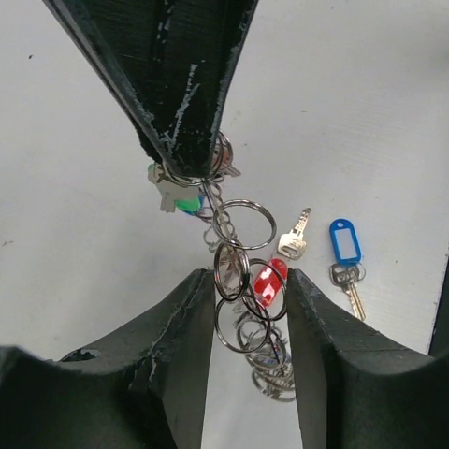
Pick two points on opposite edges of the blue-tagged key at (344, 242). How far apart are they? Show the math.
Physical span ~ 4.5 cm
Opposite edges: (338, 219), (351, 266)
Span in pixels = sqrt((351 - 338)**2 + (266 - 219)**2) = 49 px
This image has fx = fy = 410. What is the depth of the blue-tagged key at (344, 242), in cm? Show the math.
Depth = focal length * physical span / span in pixels = 410 * 4.5 / 49 = 37.7 cm
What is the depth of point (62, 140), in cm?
45.2
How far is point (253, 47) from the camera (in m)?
0.471
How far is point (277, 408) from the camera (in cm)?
32.2
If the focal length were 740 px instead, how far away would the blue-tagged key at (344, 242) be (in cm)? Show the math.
Depth = focal length * physical span / span in pixels = 740 * 4.5 / 49 = 68.0 cm
